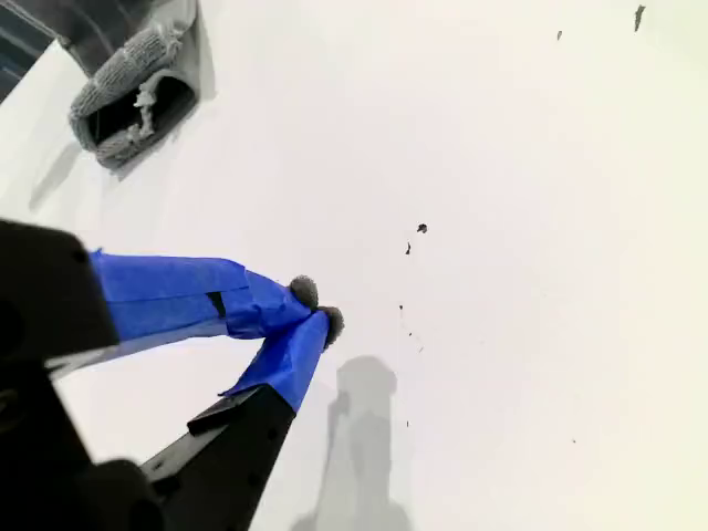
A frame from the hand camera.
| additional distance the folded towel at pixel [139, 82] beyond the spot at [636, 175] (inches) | 5.7 |
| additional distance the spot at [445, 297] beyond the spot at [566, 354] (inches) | 1.0 |
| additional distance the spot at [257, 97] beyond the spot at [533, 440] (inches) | 4.9 |
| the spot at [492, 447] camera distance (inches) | 5.2 |
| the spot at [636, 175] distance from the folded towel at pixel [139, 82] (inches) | 10.1 |
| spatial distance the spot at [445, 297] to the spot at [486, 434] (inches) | 1.6 |
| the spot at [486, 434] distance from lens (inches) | 5.3 |
